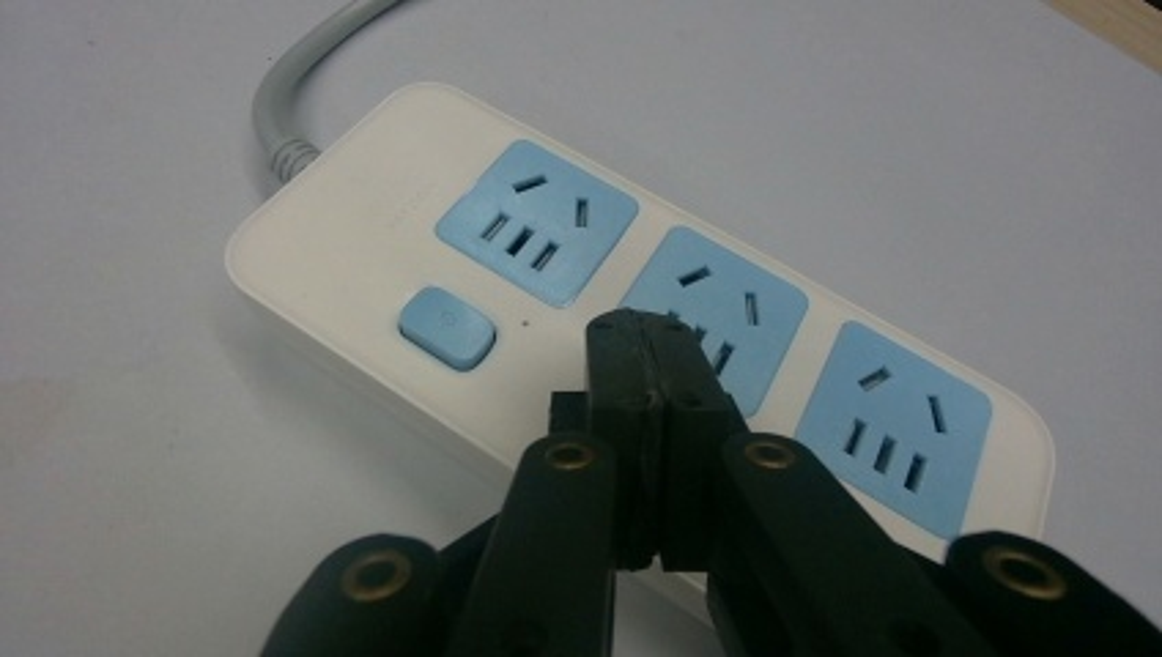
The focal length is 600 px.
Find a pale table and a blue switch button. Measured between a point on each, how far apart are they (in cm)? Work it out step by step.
Pale table: at (124, 521), depth ≈ 12.0 cm
Blue switch button: at (448, 329), depth ≈ 11.4 cm
Gap across the image ≈ 7.8 cm
Depth gap = 12.0 - 11.4 = 0.6 cm
Total distance = sqrt(gap across the image^2 + depth gap^2) = sqrt(7.8^2 + 0.6^2) = 7.8 cm
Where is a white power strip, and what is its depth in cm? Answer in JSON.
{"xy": [343, 176], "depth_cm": 13.0}
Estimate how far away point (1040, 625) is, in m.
0.052
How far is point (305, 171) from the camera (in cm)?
13.1
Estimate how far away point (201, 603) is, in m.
0.115
